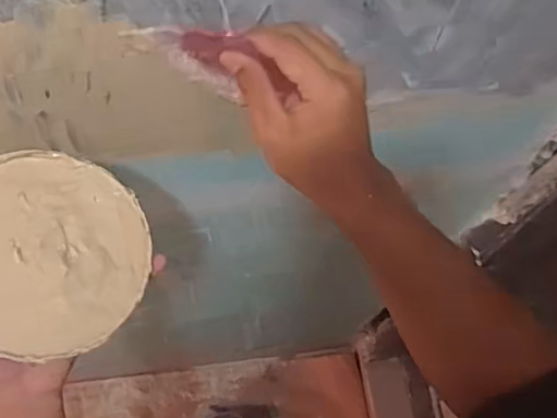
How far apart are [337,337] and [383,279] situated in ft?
3.441

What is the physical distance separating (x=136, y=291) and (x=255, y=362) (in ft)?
3.651

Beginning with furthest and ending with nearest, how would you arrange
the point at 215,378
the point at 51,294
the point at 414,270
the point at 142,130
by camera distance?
the point at 215,378 → the point at 142,130 → the point at 414,270 → the point at 51,294

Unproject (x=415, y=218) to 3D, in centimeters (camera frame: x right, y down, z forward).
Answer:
(9.8, 0.7, 46.1)

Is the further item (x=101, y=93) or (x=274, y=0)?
(x=101, y=93)

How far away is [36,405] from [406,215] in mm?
282

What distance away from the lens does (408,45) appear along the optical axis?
20.22 inches

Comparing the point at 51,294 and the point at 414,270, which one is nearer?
the point at 51,294

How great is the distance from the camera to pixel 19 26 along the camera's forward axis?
420 mm

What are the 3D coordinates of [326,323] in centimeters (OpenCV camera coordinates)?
(11.2, 27.0, 149.7)

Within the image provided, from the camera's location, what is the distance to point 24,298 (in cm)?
39.9

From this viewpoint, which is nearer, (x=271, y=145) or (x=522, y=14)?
(x=271, y=145)

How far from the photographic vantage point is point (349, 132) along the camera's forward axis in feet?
1.367

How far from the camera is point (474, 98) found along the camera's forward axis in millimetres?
591

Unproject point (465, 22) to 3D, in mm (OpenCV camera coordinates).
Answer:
(143, -142, 497)

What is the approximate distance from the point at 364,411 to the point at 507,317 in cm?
106.0

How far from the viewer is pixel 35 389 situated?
401 millimetres

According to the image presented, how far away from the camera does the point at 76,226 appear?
436 mm

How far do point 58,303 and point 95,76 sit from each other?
0.609 feet

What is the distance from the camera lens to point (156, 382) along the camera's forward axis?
4.779ft

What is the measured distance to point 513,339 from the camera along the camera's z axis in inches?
18.86

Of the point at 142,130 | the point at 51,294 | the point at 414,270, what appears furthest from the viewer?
the point at 142,130
